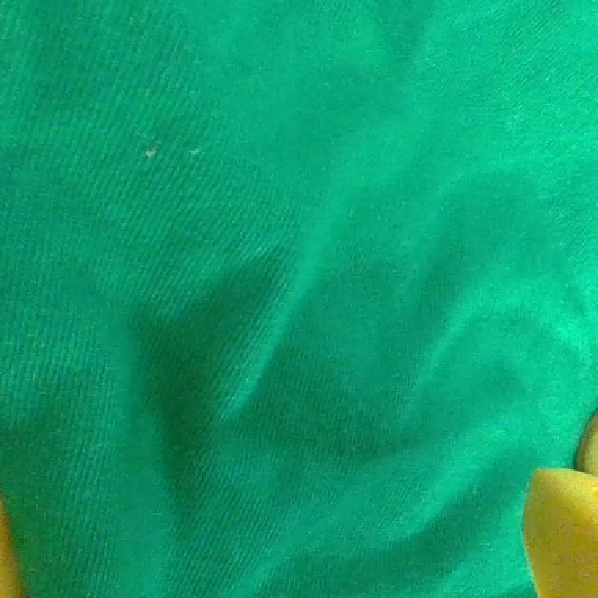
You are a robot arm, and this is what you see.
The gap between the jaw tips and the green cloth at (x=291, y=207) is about 4 centimetres.
